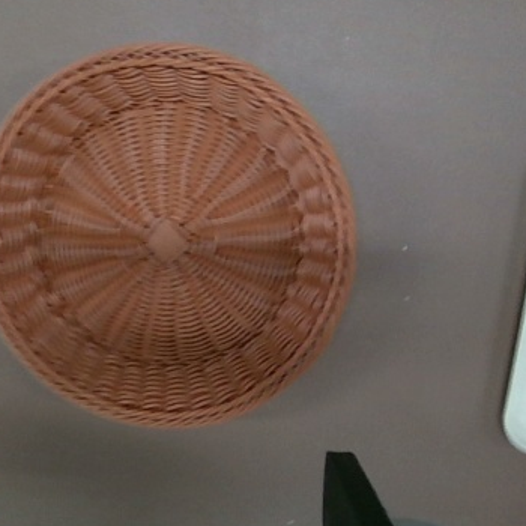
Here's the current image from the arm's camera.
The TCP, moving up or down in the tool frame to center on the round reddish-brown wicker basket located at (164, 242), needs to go 2.4 cm up.
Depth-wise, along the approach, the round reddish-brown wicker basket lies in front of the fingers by 32.7 cm.
